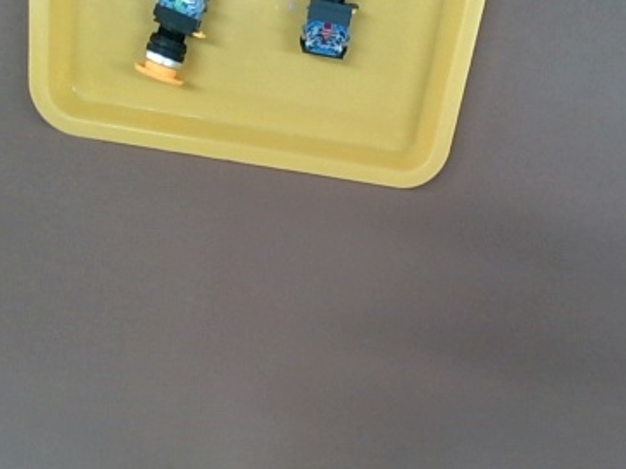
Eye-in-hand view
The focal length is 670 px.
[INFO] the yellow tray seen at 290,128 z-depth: 0.57 m
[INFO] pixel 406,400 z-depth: 0.66 m
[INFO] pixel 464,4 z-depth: 0.53 m
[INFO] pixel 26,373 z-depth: 0.64 m
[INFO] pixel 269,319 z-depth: 0.63 m
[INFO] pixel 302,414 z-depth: 0.66 m
